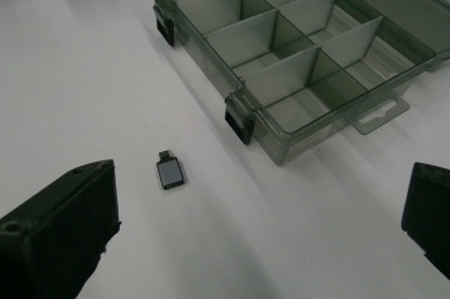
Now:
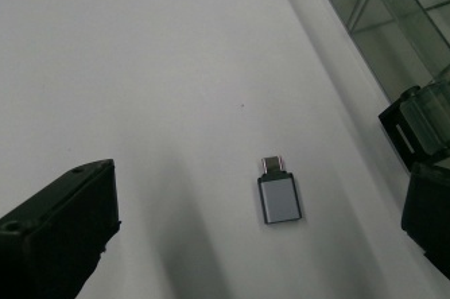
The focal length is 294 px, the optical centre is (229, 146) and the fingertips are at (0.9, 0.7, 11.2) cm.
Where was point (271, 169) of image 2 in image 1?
[164, 157]
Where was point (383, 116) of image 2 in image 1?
[226, 117]
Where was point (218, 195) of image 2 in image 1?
[133, 178]
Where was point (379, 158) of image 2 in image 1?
[230, 141]
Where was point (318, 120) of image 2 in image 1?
[192, 127]
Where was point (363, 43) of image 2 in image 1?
[214, 82]
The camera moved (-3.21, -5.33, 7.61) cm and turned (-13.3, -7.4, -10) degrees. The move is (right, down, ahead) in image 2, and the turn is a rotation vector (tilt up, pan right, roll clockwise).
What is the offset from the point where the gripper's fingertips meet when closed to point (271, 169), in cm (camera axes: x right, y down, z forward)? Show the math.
Match in image 1: (164, 157)
Lens distortion: small
With the camera's turn undone = (164, 157) rotated by (13.3, 7.4, 10) degrees = (207, 80)
Parallax in y = 80 - 169 = -89 px
Pixels from centre = 80 - 146 = -66 px
Depth = (focal length × move down - pixels from centre × move ahead) / parallax = (294 × (-5.33) - (-66) × 7.61) / (-89) = (-1567.02 - (-502.26)) / (-89) = -1064.76 / (-89) = 12.0 cm
Right of the camera = (x - centre x) × depth / focal length = (271 - 229) × 12.0 / 294 = 1.7 cm
Down from the camera = (y - centre y) × depth / focal length = (169 - 146) × 12.0 / 294 = 0.9 cm
Offset = (right, down, depth) - fingertips = (1.7, 0.9, 12.0) - (0.9, 0.7, 11.2) = (0.8, 0.2, 0.8) cm
Between the fingers? maybe
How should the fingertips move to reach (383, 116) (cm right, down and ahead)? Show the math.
Match in image 1: (226, 117)
Lens distortion: small
With the camera's turn undone = (226, 117) rotated by (13.3, 7.4, 10) degrees = (277, 48)
Parallax in x = 277 - 383 = -106 px
Pixels from centre = 277 - 229 = 48 px
Depth = (focal length × move right - pixels from centre × move ahead) / parallax = (294 × (-3.21) - 48 × 7.61) / (-106) = (-943.74 - 365.28) / (-106) = -1309.02 / (-106) = 12.3 cm
Right of the camera = (x - centre x) × depth / focal length = (383 - 229) × 12.3 / 294 = 6.4 cm
Down from the camera = (y - centre y) × depth / focal length = (116 - 146) × 12.3 / 294 = -1.3 cm
Offset = (right, down, depth) - fingertips = (6.4, -1.3, 12.3) - (0.9, 0.7, 11.2) = (5.5, -2.0, 1.1) cm
Between the fingers? no
